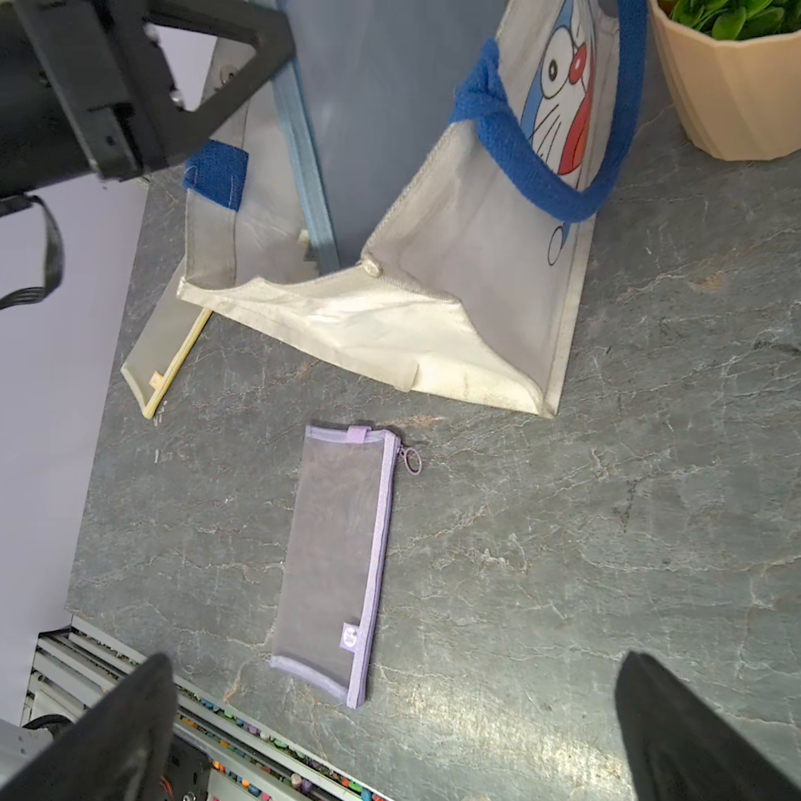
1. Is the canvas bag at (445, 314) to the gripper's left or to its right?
right
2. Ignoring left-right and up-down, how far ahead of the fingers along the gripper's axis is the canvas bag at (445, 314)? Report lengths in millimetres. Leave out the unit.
179
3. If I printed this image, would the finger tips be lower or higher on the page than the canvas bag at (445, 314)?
lower
